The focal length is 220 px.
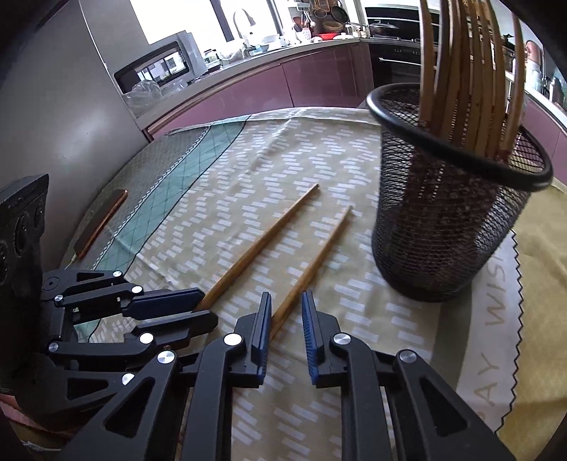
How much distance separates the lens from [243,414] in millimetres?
96

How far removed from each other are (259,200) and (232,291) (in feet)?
0.287

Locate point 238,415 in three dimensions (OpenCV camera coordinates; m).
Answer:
(-0.027, 0.098, 0.095)

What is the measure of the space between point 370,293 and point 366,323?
19 millimetres

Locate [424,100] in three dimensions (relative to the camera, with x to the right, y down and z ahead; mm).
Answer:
(70, -73, 74)

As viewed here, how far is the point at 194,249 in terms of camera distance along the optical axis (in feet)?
0.588

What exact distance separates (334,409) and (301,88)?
1.275 metres

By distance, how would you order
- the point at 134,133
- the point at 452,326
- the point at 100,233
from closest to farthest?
1. the point at 452,326
2. the point at 100,233
3. the point at 134,133

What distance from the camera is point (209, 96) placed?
0.583 m

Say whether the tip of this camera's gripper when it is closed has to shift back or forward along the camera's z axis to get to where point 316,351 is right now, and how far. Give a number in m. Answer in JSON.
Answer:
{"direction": "back", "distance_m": 0.056}

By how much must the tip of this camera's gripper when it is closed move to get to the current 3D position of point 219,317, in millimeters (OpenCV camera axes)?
(-45, 12, 7)

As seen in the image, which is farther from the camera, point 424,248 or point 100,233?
point 100,233

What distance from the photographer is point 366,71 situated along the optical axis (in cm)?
148.9

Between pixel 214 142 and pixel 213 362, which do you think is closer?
pixel 213 362

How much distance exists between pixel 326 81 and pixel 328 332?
1556 millimetres

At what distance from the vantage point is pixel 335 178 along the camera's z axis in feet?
0.607

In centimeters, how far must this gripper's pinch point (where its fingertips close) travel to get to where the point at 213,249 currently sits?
8.2

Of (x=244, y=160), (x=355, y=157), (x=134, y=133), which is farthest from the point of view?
(x=134, y=133)

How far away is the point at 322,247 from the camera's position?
0.486 feet

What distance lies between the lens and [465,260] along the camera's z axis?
7.2cm

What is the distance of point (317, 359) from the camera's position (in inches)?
2.81

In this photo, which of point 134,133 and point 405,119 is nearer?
point 405,119

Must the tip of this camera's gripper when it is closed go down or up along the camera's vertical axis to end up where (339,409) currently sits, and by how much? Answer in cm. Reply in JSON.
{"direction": "down", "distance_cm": 4.9}

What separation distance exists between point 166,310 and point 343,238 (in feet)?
0.433

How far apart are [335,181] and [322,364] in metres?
0.154

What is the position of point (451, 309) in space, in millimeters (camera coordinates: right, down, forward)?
(99, 38, 97)

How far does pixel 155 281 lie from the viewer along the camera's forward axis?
16.9cm
